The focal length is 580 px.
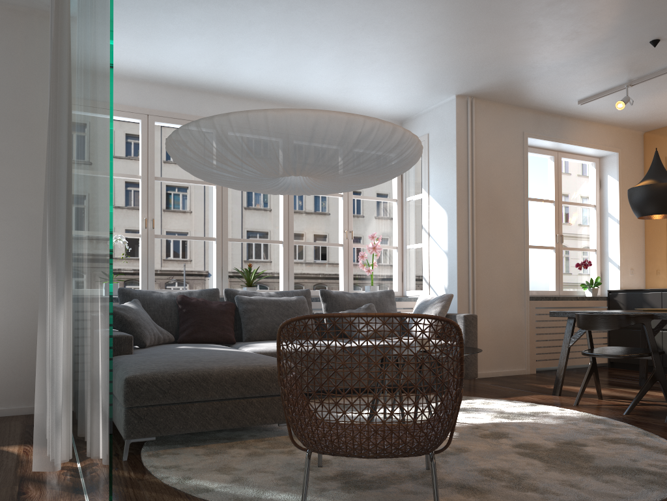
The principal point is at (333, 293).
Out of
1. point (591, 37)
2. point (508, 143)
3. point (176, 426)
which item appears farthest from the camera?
point (508, 143)

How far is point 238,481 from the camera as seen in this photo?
2.40 m

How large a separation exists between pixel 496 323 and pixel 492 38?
2.70 m

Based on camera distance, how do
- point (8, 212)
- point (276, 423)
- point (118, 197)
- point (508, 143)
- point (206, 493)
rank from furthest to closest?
point (118, 197)
point (508, 143)
point (8, 212)
point (276, 423)
point (206, 493)

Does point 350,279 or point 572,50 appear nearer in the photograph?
point 572,50

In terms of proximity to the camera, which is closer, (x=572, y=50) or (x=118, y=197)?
(x=572, y=50)

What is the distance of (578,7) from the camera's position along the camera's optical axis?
13.1 ft

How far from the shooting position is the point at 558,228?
661 centimetres

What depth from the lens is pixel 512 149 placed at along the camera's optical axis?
236 inches

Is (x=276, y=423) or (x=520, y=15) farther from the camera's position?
(x=520, y=15)

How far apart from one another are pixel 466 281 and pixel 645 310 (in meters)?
1.67

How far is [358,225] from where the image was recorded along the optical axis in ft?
182

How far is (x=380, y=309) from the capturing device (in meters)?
5.52

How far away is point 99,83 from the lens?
177cm

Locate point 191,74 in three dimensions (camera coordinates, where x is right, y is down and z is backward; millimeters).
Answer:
(-1268, -1949, -5131)

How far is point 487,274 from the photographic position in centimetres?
581

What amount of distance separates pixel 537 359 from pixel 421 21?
3603 mm

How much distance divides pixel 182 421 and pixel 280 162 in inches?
54.7

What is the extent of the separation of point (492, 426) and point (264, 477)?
159 cm

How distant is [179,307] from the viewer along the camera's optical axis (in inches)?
183

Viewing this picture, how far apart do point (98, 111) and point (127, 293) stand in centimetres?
296

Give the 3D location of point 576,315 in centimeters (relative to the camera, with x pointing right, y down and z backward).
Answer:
(175, 16, -416)

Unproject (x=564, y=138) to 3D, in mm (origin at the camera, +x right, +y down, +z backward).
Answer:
(2534, -1701, -6322)
